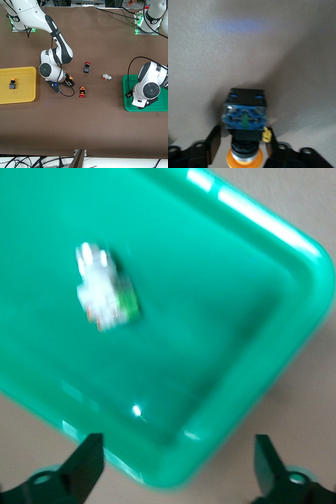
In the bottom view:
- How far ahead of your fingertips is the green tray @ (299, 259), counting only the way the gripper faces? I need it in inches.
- 1.5 inches
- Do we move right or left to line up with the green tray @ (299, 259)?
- right
